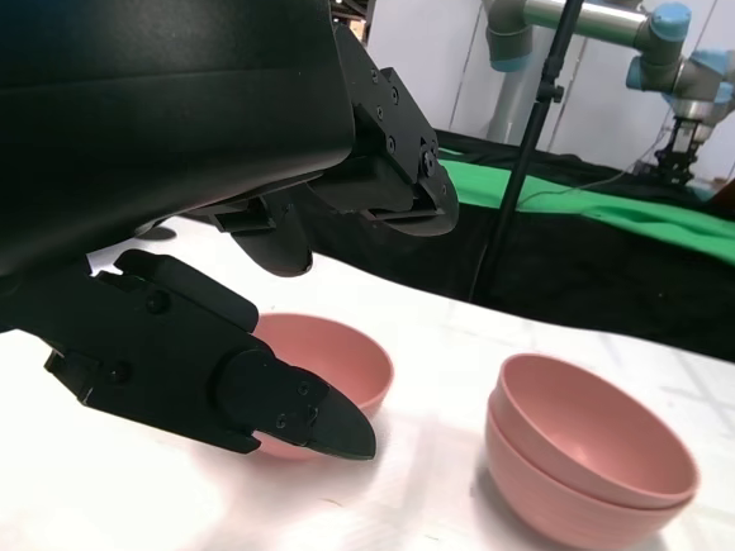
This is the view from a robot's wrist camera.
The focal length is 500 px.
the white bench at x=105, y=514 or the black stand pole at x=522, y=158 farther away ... black stand pole
